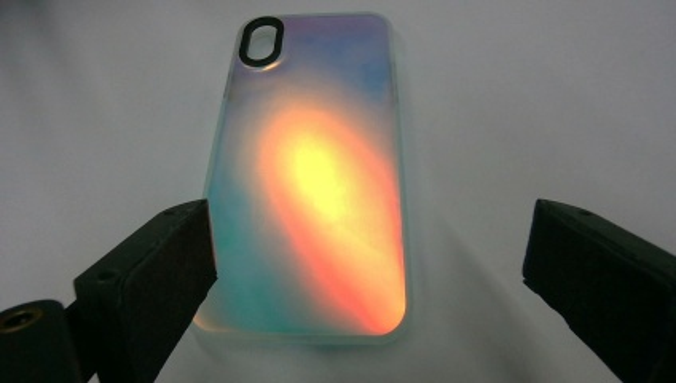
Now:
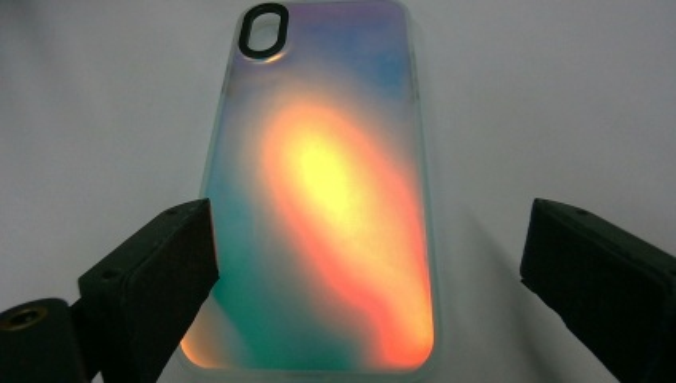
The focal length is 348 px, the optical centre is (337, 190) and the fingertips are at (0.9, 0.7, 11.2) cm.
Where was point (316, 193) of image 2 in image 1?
[307, 184]
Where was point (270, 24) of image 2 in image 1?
[267, 36]
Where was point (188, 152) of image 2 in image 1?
[194, 149]
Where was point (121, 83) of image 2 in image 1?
[132, 87]
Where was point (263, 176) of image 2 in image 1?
[261, 170]
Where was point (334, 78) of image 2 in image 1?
[324, 85]
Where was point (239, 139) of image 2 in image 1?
[240, 138]
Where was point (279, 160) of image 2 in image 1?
[275, 156]
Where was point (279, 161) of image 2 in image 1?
[275, 158]
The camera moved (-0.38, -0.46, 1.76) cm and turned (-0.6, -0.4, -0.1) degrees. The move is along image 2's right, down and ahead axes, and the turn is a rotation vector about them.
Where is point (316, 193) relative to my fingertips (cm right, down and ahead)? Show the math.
In image 1: (307, 184)
Lens distortion: small
Without the rotation = (307, 184) rotated by (0.6, 0.4, 0.1) degrees = (309, 180)
Parallax in y = 180 - 193 = -13 px
Pixels from centre = 180 - 190 = -10 px
Depth = (focal length * move down - pixels from centre * move ahead) / parallax = (348 * (-0.46) - (-10) * 1.76) / (-13) = (-160.08 - (-17.6)) / (-13) = -142.48 / (-13) = 11.0 cm
Right of the camera = (x - centre x) * depth / focal length = (316 - 337) * 11.0 / 348 = -0.7 cm
Down from the camera = (y - centre y) * depth / focal length = (193 - 190) * 11.0 / 348 = 0.1 cm
From the fingertips = (right, down, depth) - fingertips = (-0.7, 0.1, 11.0) - (0.9, 0.7, 11.2) = (-1.6, -0.6, -0.2) cm
If I closed now, would that point be between the fingertips? yes
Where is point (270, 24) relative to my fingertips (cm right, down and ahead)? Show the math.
In image 1: (267, 36)
Lens distortion: small
Without the rotation = (267, 36) rotated by (0.6, 0.4, 0.1) degrees = (269, 32)
Parallax in y = 32 - 24 = 8 px, too small to triangulate
Depth by eye ≈ 15.5 cm
Right of the camera = (x - centre x) * depth / focal length = (270 - 337) * 15.5 / 348 = -3.0 cm
Down from the camera = (y - centre y) * depth / focal length = (24 - 190) * 15.5 / 348 = -7.4 cm
From the fingertips = (right, down, depth) - fingertips = (-3.0, -7.4, 15.5) - (0.9, 0.7, 11.2) = (-3.9, -8.1, 4.3) cm
If I closed now, would that point be between the fingertips? no
